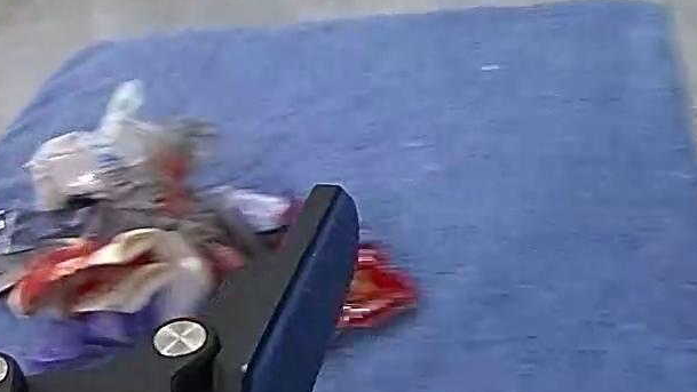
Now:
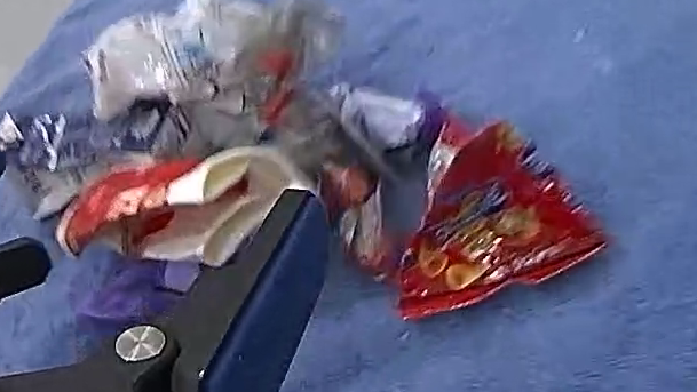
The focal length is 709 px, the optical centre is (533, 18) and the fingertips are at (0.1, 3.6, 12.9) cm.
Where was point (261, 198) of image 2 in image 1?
[164, 265]
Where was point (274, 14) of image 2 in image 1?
[170, 132]
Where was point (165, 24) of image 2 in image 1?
[90, 140]
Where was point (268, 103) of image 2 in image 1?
[167, 198]
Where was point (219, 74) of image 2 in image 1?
[131, 177]
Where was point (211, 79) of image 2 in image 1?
[125, 181]
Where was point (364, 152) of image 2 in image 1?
[240, 235]
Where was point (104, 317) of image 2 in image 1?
[52, 360]
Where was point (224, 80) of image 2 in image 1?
[135, 181]
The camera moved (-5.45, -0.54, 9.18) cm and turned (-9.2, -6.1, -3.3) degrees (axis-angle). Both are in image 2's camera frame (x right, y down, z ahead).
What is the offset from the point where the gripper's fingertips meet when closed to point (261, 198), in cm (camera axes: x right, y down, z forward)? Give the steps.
In image 1: (164, 265)
Lens distortion: too large to triangulate
Depth ≈ 26.2 cm
Right of the camera ≈ -10.9 cm
Down from the camera ≈ 7.2 cm
From the fingertips = (right, down, depth) − fingertips = (-10.9, 7.2, 26.2) − (0.1, 3.6, 12.9) = (-11.0, 3.6, 13.3) cm
Between the fingers? no
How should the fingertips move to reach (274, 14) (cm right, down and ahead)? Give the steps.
In image 1: (170, 132)
Lens distortion: too large to triangulate
Depth ≈ 29.8 cm
Right of the camera ≈ -11.5 cm
Down from the camera ≈ -0.2 cm
From the fingertips = (right, down, depth) − fingertips = (-11.5, -0.2, 29.8) − (0.1, 3.6, 12.9) = (-11.6, -3.8, 16.9) cm
Between the fingers? no
